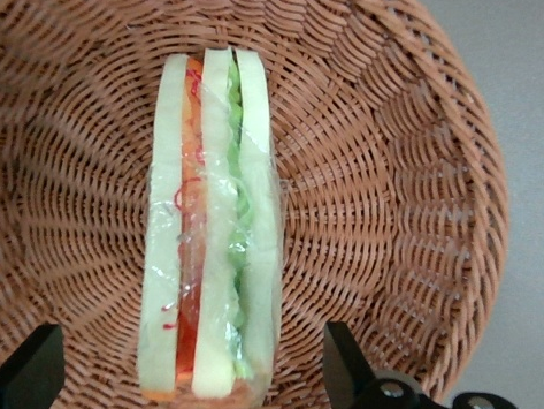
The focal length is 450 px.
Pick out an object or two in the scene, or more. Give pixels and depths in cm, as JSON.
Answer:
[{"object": "basket", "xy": [400, 188], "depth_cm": 24.3}, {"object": "sandwich", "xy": [211, 234], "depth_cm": 16.1}]

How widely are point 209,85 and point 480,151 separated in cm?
12.3

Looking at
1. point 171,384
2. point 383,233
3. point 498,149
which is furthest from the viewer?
point 383,233

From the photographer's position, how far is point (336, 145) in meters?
0.24

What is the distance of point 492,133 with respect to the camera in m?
0.20

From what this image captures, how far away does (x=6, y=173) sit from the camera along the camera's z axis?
24.3 centimetres

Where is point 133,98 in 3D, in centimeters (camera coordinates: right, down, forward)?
(-7.4, -5.7, 23.4)

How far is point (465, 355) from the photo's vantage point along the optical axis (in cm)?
21.9

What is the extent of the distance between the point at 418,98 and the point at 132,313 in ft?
0.65

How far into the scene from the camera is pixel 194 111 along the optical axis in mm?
190

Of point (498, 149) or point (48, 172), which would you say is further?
point (48, 172)

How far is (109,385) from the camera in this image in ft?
0.88

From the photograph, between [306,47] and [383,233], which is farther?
[383,233]

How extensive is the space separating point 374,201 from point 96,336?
183 millimetres

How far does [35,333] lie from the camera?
0.440ft

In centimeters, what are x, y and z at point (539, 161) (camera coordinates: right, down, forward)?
(15.1, -2.4, 25.5)

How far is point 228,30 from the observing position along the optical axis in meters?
0.23

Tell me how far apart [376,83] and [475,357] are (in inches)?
7.18
